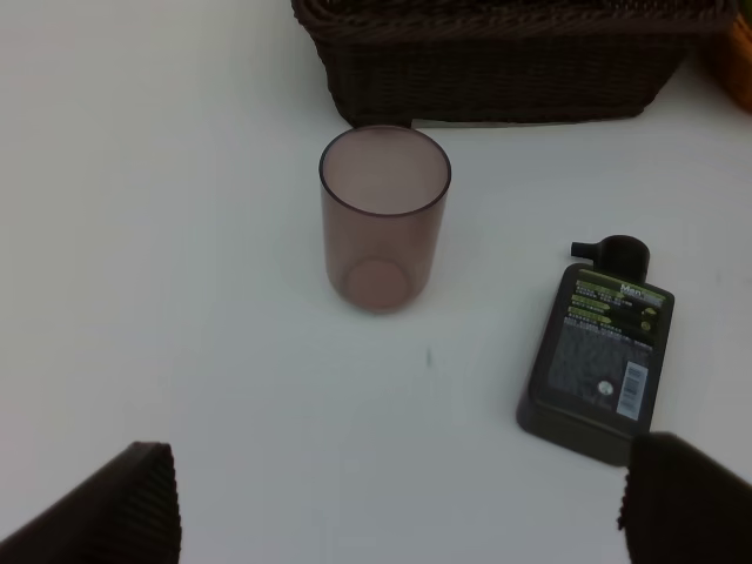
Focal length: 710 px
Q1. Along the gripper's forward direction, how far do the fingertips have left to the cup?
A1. 11.9 in along the approach axis.

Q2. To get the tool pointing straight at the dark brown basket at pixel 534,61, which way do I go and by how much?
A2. Adjust 3.9 in to the right and 1.1 in up.

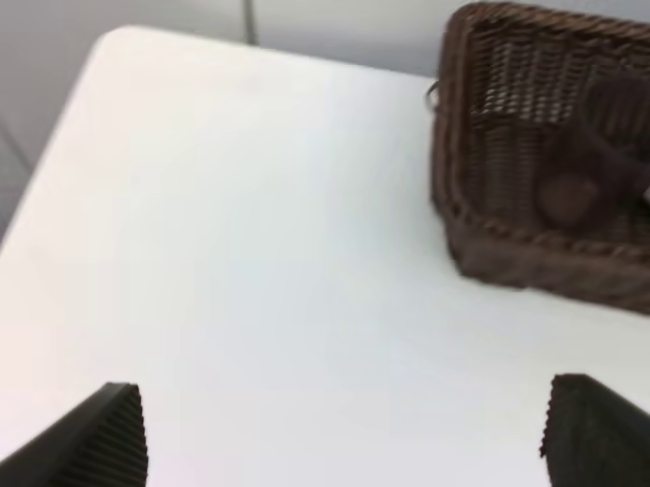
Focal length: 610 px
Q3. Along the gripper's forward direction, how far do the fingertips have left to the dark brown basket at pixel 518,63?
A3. 14.6 in along the approach axis.

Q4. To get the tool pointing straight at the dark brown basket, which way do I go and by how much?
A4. Adjust 5.4 in to the right and 0.9 in up.

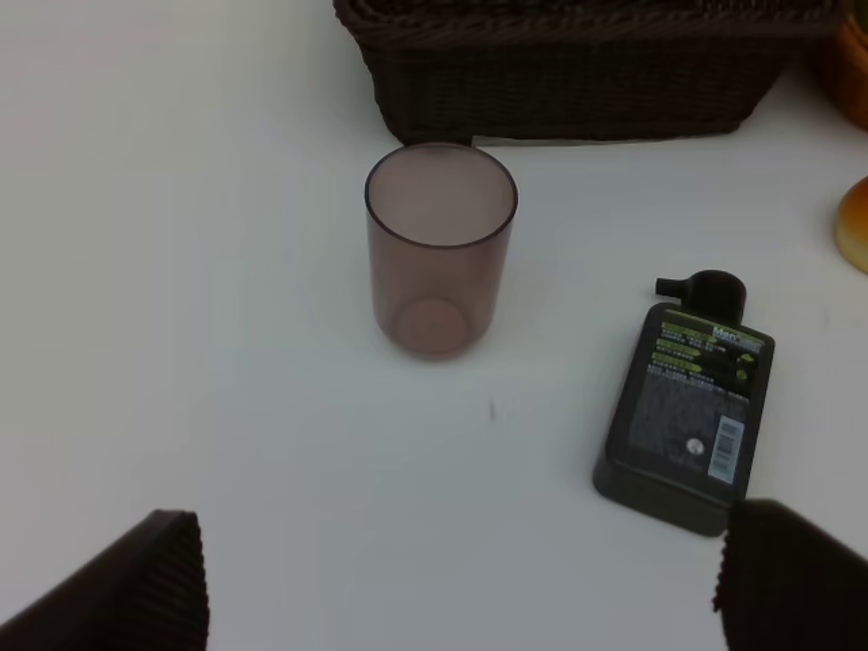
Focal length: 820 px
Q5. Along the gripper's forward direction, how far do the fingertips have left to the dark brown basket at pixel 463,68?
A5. 15.1 in along the approach axis.

